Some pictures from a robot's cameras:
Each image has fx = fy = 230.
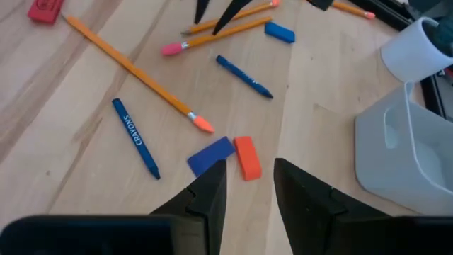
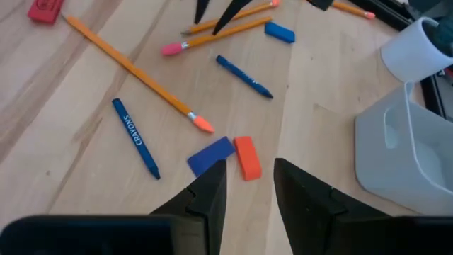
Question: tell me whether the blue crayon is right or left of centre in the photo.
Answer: left

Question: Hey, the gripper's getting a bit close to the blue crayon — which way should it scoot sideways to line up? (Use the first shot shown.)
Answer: left

